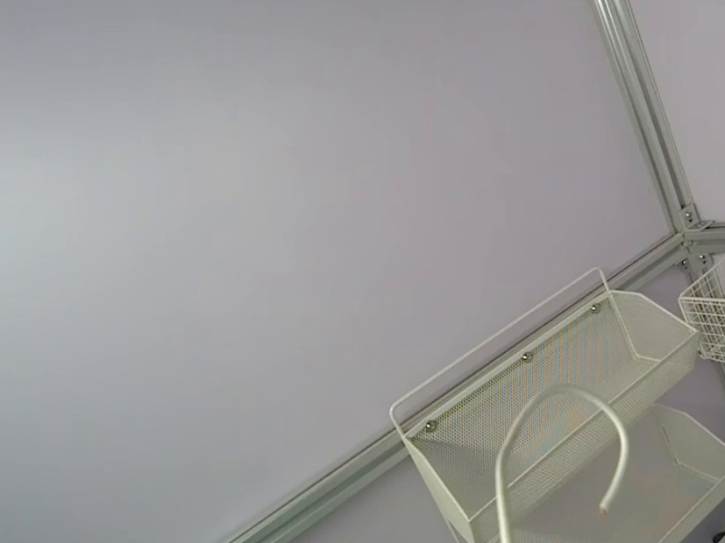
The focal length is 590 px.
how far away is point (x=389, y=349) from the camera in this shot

About 68.3 centimeters.

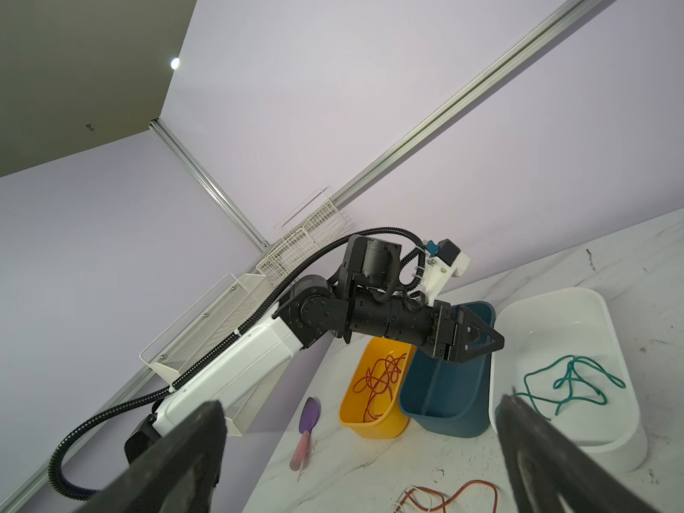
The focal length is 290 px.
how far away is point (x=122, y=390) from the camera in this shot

About 70.8 centimeters.

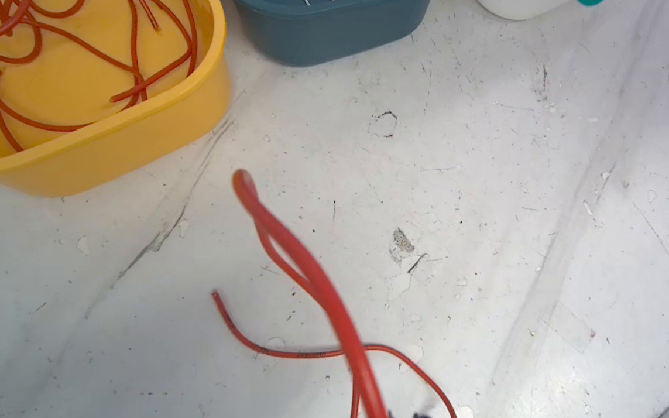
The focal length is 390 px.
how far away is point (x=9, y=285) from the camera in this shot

About 26.5 centimeters.

